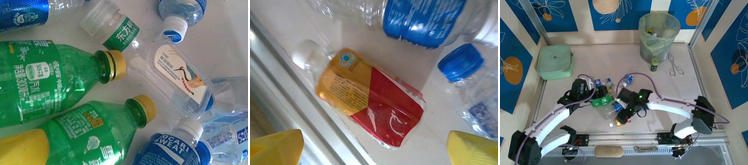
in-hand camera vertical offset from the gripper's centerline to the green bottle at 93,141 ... 4.3 cm down
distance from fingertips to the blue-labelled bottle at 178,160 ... 11.7 cm
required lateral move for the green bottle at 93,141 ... Left
